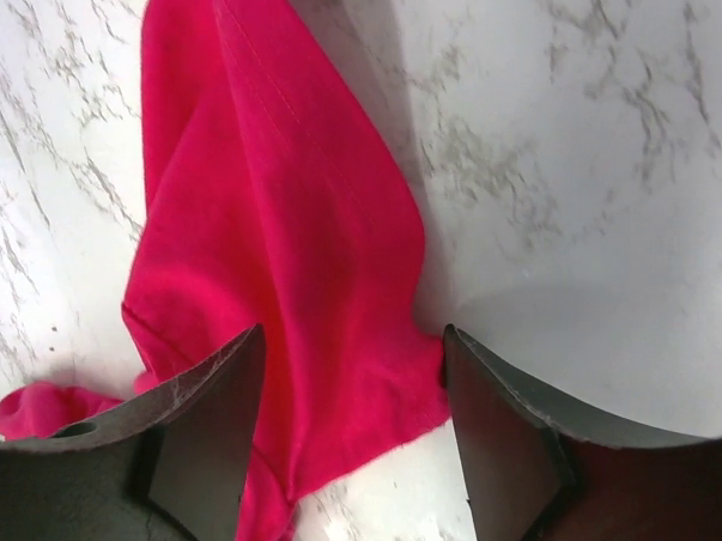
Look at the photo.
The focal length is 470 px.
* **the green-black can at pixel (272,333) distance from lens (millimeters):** no green-black can in view
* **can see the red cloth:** Y
